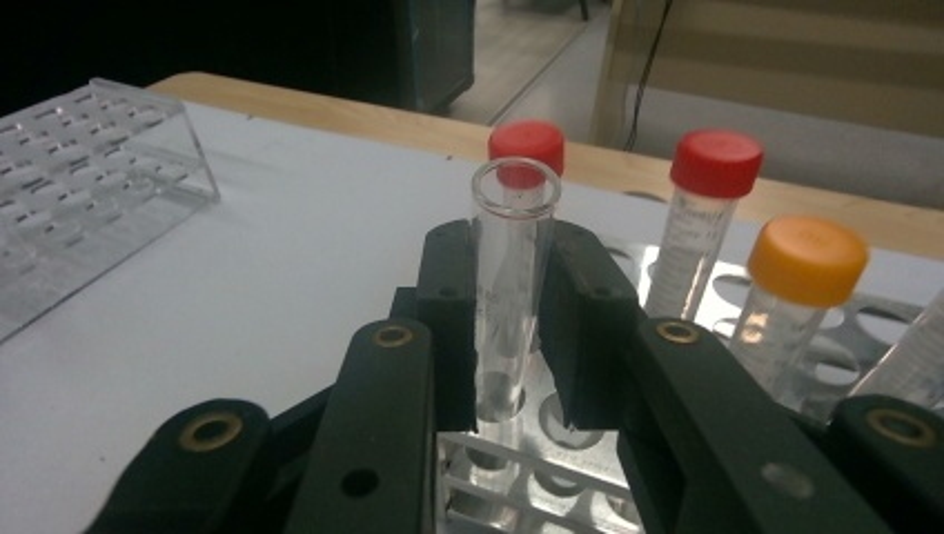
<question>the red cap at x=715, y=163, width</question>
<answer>2.0 cm.</answer>
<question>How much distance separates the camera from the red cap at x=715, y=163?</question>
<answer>12.0 cm.</answer>
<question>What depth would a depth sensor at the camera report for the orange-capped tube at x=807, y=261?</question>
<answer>10.1 cm.</answer>
